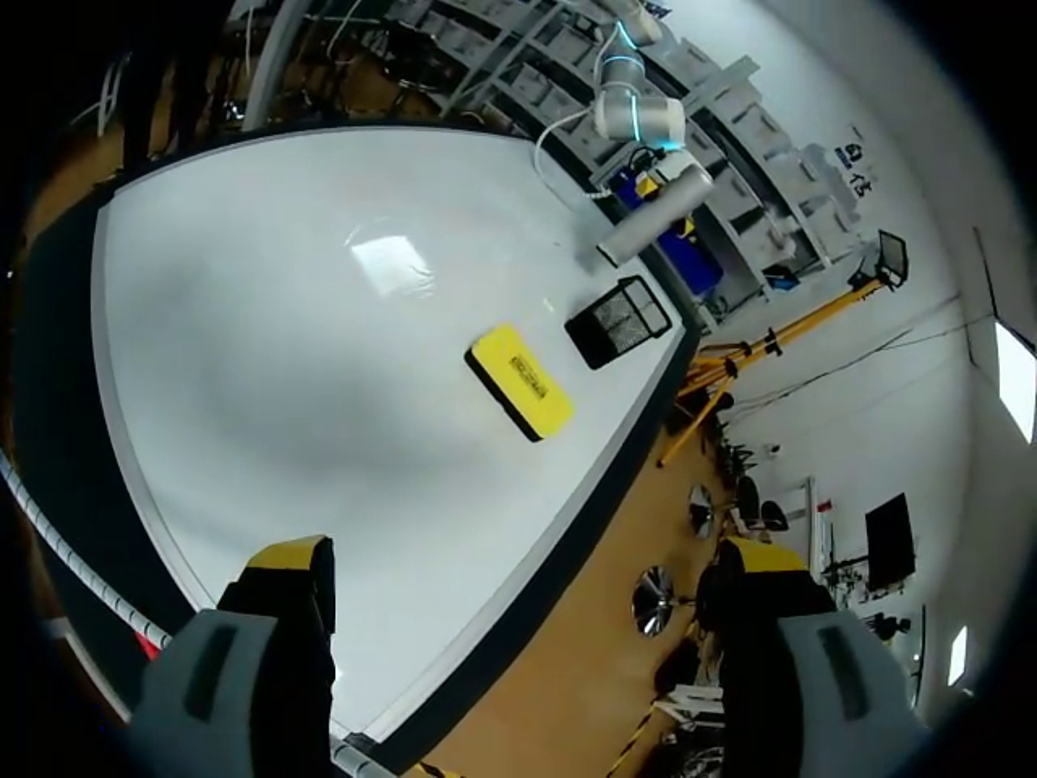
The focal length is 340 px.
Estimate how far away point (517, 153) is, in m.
0.590
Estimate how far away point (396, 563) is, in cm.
20.7
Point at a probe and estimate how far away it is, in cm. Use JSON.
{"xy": [652, 213], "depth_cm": 37.3}
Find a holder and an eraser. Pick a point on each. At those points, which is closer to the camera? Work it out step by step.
Holder: at (619, 318), depth ≈ 38.1 cm
Eraser: at (519, 381), depth ≈ 31.0 cm
Comparison: 31.0 < 38.1
Closer: eraser
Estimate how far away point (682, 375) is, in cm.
60.4
